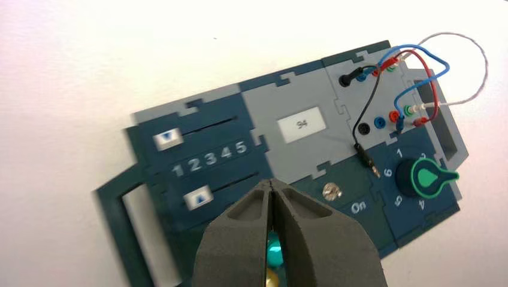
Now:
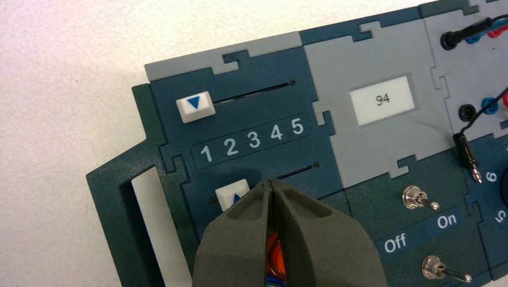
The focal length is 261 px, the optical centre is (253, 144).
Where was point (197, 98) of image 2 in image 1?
[169, 133]
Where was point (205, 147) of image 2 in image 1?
[176, 166]
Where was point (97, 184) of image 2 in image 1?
[99, 197]
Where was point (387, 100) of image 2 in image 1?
[305, 124]
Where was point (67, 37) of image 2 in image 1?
[70, 94]
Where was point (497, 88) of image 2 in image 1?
[384, 110]
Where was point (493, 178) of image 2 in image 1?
[390, 173]
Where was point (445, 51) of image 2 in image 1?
[343, 87]
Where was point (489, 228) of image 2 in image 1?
[391, 209]
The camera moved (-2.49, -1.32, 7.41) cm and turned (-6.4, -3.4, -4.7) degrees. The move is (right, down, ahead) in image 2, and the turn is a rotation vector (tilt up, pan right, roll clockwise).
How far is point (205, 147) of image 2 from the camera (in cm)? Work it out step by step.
In image 1: (176, 166)
Lens distortion: small
Without the rotation = (176, 166) rotated by (6.4, 3.4, 4.7) degrees = (192, 131)
Shift in y = 131 - 147 = -16 px
Pixels from centre = 131 - 144 = -13 px
Depth = (focal length × move down - pixels from centre × move ahead) / shift = (261 × (-1.32) - (-13) × 7.41) / (-16) = (-344.52 - (-96.33)) / (-16) = -248.19 / (-16) = 15.5 cm
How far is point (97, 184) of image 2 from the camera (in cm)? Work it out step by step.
In image 1: (99, 197)
Lens distortion: small
Without the rotation = (99, 197) rotated by (6.4, 3.4, 4.7) degrees = (119, 154)
Shift in y = 154 - 184 = -30 px
Pixels from centre = 154 - 144 = 10 px
Depth = (focal length × move down - pixels from centre × move ahead) / shift = (261 × (-1.32) - 10 × 7.41) / (-30) = (-344.52 - 74.1) / (-30) = -418.62 / (-30) = 14.0 cm
